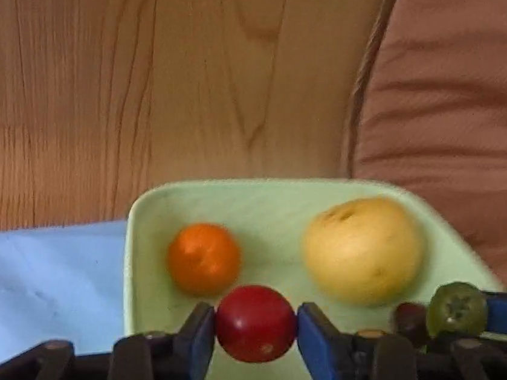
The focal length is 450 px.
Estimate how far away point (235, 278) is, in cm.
23.7
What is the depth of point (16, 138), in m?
0.280
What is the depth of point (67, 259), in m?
0.252
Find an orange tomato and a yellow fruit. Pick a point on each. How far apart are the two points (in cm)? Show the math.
Orange tomato: at (202, 253), depth: about 22.6 cm
Yellow fruit: at (364, 251), depth: about 21.6 cm
Offset in the image plane: about 8.0 cm
Depth offset = 22.6 - 21.6 = 1.0 cm
Distance = sqrt(offset in the image plane^2 + depth offset^2) = sqrt(8.0^2 + 1.0^2) = 8.1 cm
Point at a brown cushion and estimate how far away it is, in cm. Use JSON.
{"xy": [481, 73], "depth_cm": 35.6}
